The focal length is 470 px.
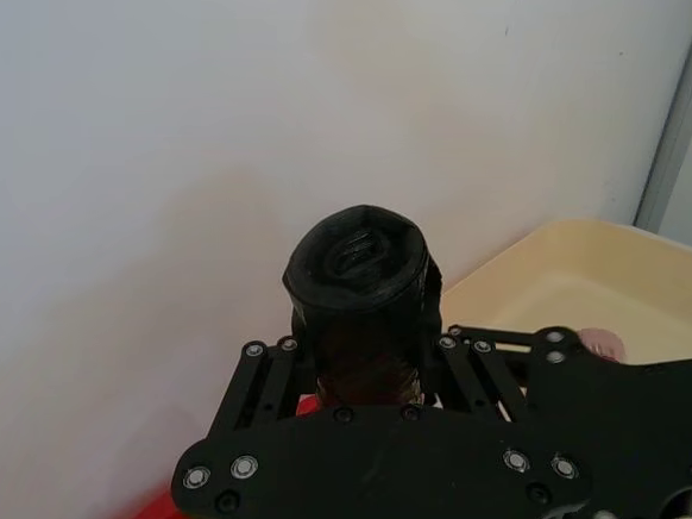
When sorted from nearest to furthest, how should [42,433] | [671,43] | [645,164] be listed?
[42,433] < [671,43] < [645,164]

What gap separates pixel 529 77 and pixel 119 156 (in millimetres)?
335

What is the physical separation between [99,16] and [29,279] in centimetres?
11.1

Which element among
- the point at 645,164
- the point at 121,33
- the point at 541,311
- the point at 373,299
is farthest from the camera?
the point at 645,164

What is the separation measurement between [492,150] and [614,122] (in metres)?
0.26

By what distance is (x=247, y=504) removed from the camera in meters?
0.10

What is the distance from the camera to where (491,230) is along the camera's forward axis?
457mm

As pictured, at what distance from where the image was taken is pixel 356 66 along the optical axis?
266 mm

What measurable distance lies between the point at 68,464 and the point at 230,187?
0.17m

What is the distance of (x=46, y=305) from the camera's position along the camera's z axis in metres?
0.21

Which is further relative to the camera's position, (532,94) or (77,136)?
(532,94)

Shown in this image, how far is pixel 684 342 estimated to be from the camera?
1.488 ft

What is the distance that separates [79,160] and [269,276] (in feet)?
0.41

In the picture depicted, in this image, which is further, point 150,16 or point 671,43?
point 671,43

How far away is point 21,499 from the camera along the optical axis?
24.0cm

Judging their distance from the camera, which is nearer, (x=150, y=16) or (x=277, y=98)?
(x=150, y=16)

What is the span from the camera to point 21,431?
225mm

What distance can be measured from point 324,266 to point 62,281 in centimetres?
13.3

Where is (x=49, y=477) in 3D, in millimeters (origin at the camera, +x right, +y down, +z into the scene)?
(-156, 115, 245)

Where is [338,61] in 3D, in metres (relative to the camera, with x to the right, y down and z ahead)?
(-0.004, -0.109, 0.257)

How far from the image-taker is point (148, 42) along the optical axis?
0.19 m

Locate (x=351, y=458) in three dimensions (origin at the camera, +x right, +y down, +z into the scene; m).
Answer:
(0.001, 0.045, 0.104)

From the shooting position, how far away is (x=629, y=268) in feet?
1.63
